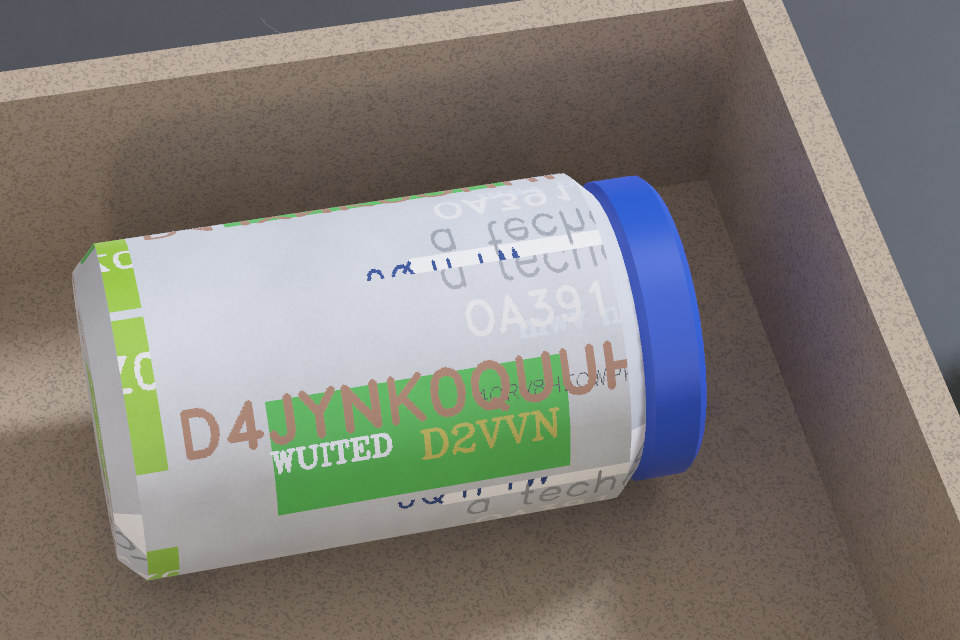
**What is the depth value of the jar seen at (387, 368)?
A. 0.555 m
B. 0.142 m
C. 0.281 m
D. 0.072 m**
A

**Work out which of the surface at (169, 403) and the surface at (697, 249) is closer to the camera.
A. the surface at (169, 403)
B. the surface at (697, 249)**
A

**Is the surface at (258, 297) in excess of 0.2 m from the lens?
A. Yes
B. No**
A

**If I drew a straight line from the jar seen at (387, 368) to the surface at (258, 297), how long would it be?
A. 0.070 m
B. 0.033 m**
B

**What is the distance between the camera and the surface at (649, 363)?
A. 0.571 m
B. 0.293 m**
A

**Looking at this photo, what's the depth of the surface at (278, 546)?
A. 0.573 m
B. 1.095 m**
A

